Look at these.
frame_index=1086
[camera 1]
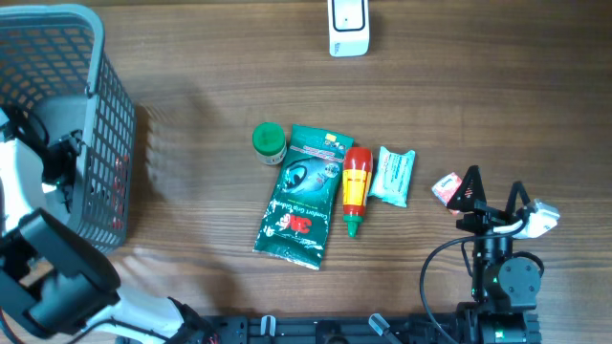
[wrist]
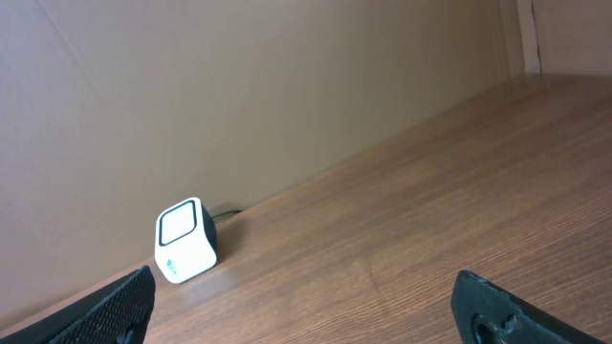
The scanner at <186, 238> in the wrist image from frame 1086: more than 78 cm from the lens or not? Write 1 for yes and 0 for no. 0
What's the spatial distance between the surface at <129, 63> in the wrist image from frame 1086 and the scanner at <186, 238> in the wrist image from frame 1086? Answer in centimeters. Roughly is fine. ~31 cm.
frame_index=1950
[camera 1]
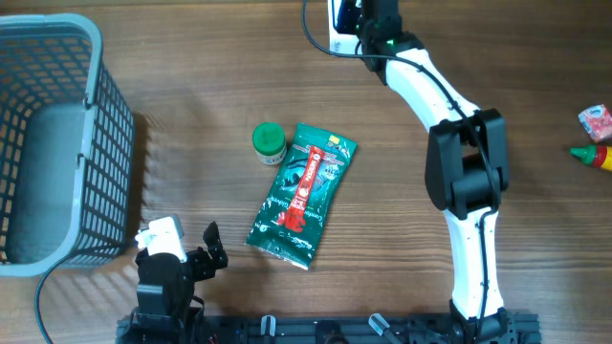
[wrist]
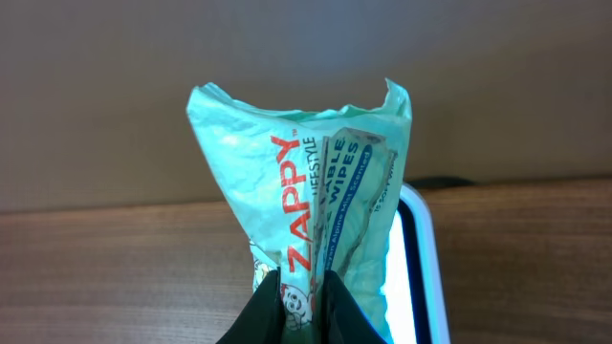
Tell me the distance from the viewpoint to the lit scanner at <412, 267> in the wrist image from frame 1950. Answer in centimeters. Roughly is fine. ~14 cm.
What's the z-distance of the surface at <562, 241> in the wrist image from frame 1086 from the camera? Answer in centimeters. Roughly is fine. ~28 cm.
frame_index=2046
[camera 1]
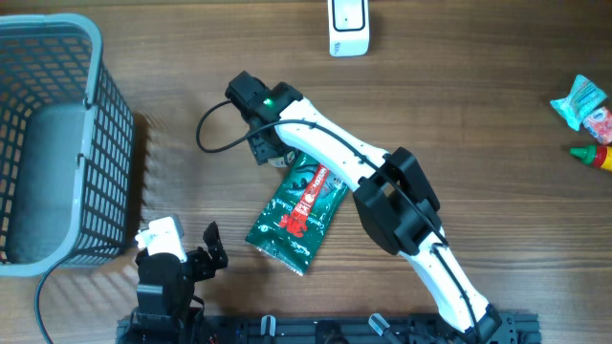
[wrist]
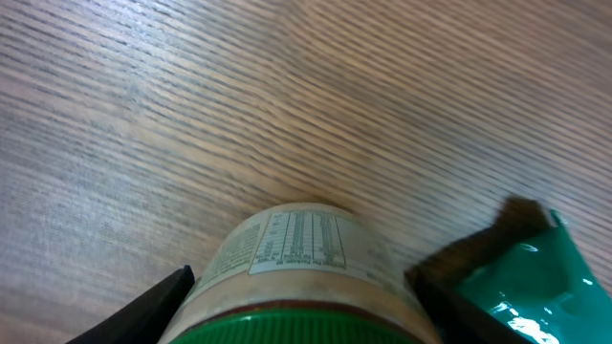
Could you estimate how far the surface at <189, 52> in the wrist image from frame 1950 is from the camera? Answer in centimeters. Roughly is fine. ~16 cm.
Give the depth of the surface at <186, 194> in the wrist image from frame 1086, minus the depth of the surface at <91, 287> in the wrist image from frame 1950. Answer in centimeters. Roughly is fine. 34 cm.
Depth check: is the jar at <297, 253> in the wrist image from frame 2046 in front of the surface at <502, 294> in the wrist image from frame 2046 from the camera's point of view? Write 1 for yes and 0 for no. 1
